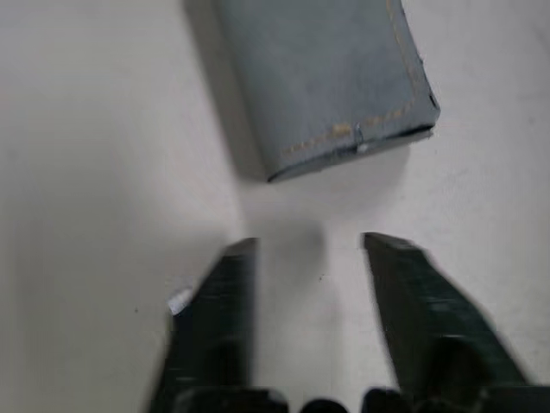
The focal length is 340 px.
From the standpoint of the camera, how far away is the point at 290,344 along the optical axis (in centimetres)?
13.7

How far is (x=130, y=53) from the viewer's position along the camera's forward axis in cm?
14.4

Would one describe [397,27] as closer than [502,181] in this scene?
Yes

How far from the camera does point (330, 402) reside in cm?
6.5

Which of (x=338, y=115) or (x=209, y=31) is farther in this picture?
(x=209, y=31)

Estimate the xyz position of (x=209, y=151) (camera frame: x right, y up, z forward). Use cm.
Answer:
(-2.7, 2.3, 14.2)

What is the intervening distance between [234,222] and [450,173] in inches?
3.56

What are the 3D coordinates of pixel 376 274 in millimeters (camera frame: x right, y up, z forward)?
(32, -22, 108)

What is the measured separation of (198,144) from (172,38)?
0.154ft

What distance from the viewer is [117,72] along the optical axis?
14.4cm

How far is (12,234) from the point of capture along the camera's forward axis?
141mm

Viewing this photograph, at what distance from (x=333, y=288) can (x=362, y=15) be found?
10.1 centimetres

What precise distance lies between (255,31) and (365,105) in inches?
1.79

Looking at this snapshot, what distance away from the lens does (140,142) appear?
0.469 feet

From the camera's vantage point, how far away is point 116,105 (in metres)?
0.143

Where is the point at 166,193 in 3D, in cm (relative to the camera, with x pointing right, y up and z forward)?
(-4.5, 0.5, 14.2)

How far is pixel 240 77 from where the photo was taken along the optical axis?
0.399ft

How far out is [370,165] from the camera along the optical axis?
0.446 feet

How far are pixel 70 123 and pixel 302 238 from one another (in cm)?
10.9

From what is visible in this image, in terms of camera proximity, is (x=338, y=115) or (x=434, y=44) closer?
(x=338, y=115)

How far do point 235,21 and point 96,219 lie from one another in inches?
3.75
